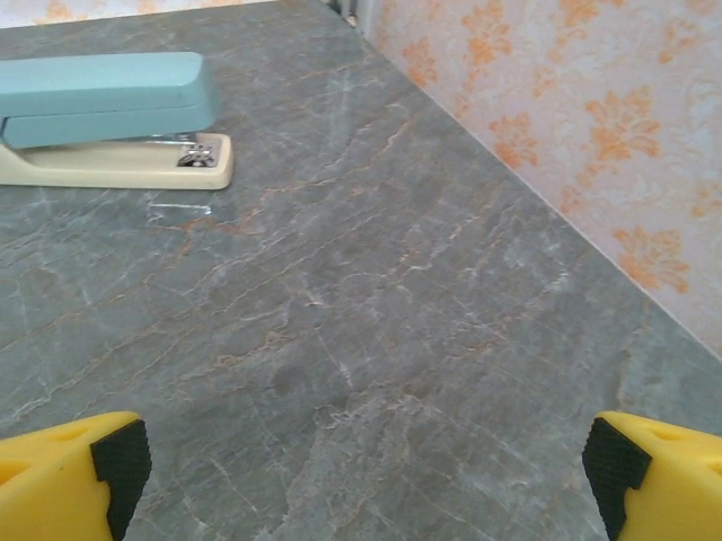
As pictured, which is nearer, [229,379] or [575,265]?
[229,379]

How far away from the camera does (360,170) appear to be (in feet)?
0.930

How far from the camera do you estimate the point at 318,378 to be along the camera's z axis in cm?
19.3

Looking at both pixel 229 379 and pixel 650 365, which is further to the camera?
pixel 650 365

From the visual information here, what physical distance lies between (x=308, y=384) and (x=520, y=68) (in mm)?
299

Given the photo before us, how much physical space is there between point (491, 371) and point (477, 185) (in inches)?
5.23

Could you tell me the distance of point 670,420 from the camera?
0.201 meters

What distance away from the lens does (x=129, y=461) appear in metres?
0.086

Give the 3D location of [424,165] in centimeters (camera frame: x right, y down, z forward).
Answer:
(4.0, -6.8, 29.6)

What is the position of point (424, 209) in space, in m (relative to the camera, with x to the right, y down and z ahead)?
(0.036, -0.035, 0.268)

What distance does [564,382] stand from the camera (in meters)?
0.207

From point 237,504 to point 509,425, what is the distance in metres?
0.115

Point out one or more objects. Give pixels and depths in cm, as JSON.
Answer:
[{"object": "stapler", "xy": [114, 118], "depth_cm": 21.6}]

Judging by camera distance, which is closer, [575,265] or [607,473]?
[607,473]

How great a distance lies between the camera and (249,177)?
0.267 meters

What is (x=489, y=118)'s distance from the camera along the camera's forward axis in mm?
391

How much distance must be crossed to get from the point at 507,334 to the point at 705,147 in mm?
171

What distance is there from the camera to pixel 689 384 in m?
0.214
